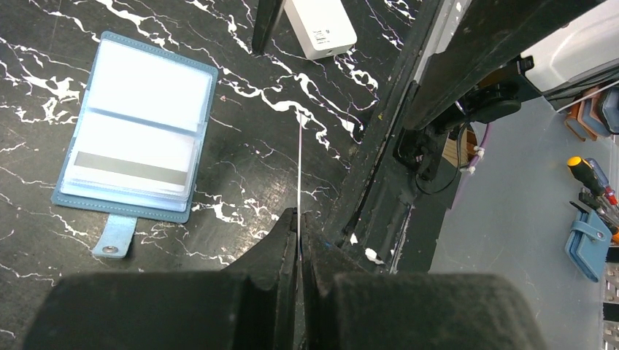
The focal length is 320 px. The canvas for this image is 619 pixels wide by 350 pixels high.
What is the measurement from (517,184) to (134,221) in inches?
21.81

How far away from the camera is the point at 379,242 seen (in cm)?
37.7

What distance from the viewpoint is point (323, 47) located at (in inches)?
14.71

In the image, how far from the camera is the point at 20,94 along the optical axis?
0.254 m

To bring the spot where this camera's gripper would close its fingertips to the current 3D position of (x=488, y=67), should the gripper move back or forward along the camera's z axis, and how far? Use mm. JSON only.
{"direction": "back", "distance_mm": 30}

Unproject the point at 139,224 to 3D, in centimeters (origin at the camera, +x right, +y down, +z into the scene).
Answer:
(-14.2, 4.0, 27.1)

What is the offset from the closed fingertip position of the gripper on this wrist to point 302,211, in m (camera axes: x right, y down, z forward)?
(0.001, 0.018, 0.191)

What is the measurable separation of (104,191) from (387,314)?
283 millimetres

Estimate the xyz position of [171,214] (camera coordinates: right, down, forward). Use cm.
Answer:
(-11.7, 3.2, 27.8)

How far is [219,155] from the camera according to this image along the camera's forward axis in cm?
31.4

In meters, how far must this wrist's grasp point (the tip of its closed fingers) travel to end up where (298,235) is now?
0.043

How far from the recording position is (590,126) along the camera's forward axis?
58.9cm

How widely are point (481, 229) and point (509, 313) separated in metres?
0.489

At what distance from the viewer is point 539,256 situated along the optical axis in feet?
1.636

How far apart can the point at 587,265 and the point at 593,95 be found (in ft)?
1.020

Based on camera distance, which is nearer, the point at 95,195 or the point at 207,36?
the point at 95,195

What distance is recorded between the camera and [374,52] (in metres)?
0.439

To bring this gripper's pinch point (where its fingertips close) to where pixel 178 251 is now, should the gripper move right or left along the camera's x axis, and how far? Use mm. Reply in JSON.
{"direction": "left", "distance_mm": 109}

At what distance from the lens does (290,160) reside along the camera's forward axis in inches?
13.66

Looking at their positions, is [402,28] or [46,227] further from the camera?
[402,28]

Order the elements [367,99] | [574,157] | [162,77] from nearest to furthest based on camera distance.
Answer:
[162,77]
[367,99]
[574,157]

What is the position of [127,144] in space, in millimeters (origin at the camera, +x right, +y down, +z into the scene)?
(-152, -29, 270)

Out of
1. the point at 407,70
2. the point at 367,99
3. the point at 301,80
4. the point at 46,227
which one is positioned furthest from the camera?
the point at 407,70

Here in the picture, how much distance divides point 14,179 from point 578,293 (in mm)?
765

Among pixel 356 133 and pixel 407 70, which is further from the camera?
pixel 407 70

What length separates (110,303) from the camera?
31 millimetres

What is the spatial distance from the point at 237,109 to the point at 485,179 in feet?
1.263
